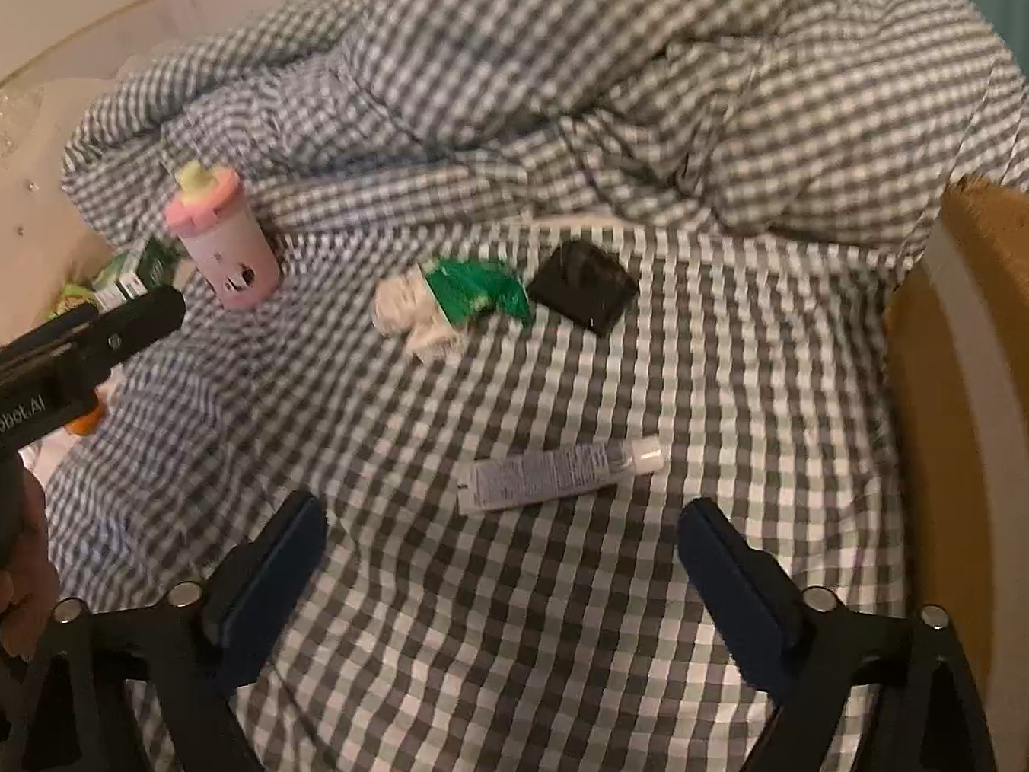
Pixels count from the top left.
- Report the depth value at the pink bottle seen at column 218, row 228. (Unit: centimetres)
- 36.6 centimetres.
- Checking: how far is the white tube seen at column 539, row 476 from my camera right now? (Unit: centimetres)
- 25.2 centimetres.
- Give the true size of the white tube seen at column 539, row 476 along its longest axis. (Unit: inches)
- 4.5 inches.
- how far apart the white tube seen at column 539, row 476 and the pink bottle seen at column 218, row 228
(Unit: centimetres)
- 35.9 centimetres.
